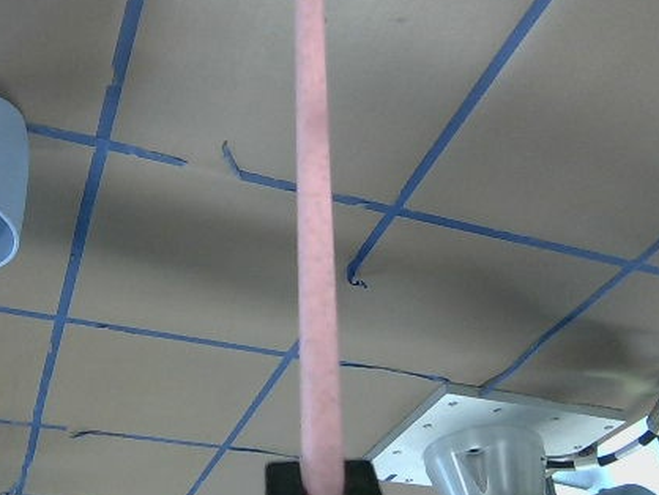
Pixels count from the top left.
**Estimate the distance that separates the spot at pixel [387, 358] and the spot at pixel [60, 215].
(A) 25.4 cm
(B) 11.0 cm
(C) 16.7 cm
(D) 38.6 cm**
D

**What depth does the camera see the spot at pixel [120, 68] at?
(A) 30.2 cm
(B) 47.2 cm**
B

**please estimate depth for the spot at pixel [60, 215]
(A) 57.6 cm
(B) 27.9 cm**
A

